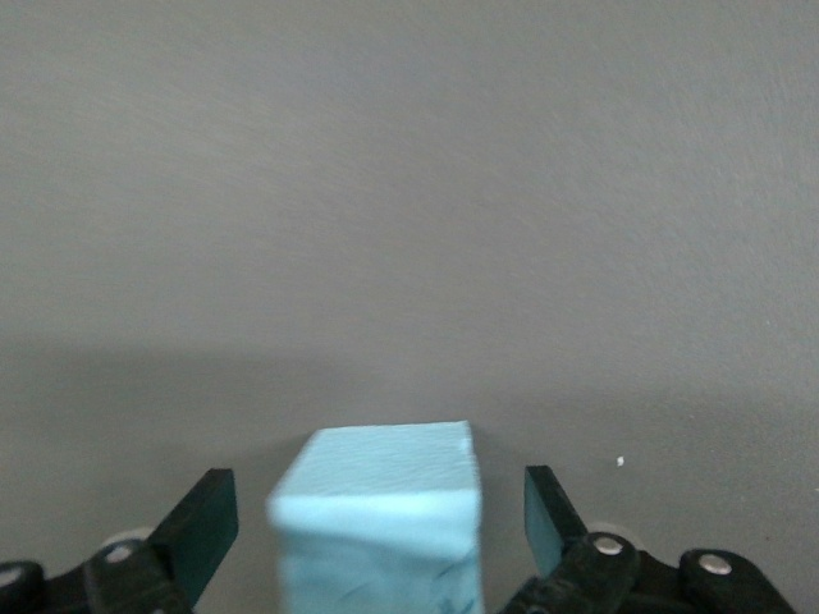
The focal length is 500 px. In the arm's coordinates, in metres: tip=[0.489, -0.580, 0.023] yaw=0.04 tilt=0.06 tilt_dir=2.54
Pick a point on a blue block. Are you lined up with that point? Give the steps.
Blue block: pixel (379, 544)
Going straight down, the gripper lands at: (382, 499)
Offset right in the picture ≈ 0.002 m
Offset up in the picture ≈ 0.000 m
Picture right, in the arm's axes = (cos(yaw), sin(yaw)) = (cos(0.04), sin(0.04)) = (0.999, 0.040)
Picture up, in the arm's axes = (-sin(yaw), cos(yaw)) = (-0.040, 0.999)
Move = offset right × picture right + offset up × picture up = 0.002 × (0.999, 0.040) + 0.000 × (-0.040, 0.999) = (0.002, 0.000) m
Goal = tip + move = (0.489, -0.580) + (0.002, 0.000) = (0.491, -0.580) m
Length of the move = √(0.002² + 0.000²) = 0.002 m
Lined up (within 0.02 m)? 0.002 < 0.02, so yes
